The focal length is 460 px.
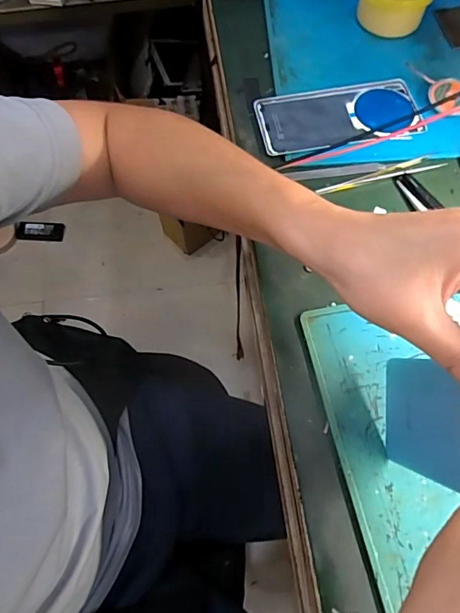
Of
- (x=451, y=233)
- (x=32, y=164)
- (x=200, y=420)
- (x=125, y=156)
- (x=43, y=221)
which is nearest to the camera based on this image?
(x=451, y=233)

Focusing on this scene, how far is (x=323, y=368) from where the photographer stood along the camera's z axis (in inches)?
14.34

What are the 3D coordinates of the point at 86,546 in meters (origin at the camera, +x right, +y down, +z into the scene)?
(-0.123, 0.206, 0.395)

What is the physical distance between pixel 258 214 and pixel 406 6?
359mm

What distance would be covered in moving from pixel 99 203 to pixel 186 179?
1.084 metres

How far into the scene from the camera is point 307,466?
339 mm

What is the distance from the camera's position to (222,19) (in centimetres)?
54.4

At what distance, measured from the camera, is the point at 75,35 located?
1.415 m

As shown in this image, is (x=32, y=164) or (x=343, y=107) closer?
(x=32, y=164)

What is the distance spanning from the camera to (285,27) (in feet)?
1.731

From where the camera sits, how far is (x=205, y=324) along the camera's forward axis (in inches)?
47.76

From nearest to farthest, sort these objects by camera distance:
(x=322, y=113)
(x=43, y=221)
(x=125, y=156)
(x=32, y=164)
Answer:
(x=32, y=164), (x=125, y=156), (x=322, y=113), (x=43, y=221)

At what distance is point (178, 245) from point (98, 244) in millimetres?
226

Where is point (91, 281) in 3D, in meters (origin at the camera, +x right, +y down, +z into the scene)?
(-0.382, -0.068, 1.272)

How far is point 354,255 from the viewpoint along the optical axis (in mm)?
239

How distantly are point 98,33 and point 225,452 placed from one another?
1.365 metres

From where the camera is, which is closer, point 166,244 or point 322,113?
point 322,113

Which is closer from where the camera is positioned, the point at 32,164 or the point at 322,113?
the point at 32,164

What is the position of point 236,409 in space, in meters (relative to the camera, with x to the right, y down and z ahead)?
(0.009, 0.139, 0.621)

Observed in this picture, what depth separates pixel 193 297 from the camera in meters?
1.242

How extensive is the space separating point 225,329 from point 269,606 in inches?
24.25

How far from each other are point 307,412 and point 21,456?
0.723ft

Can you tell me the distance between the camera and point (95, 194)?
0.391 meters
